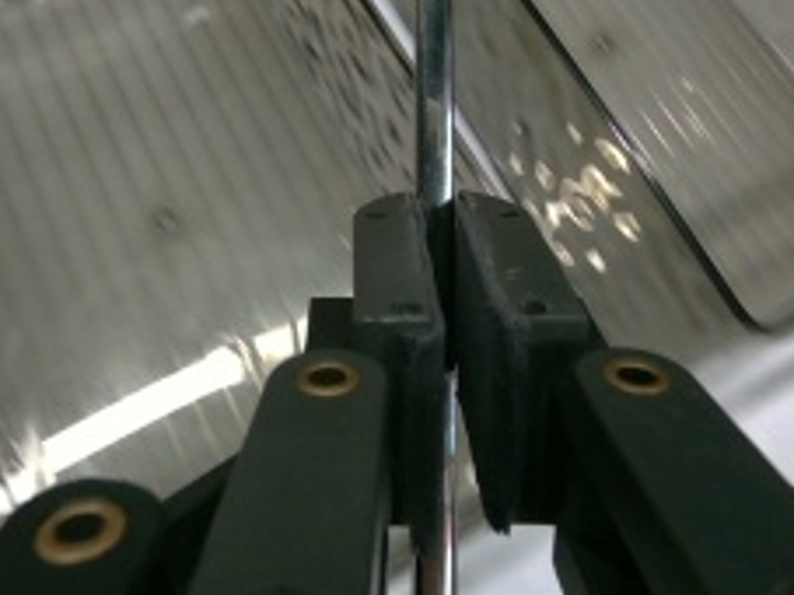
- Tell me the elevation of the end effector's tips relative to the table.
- 0.151 metres.
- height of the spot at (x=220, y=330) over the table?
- 0.000 metres.
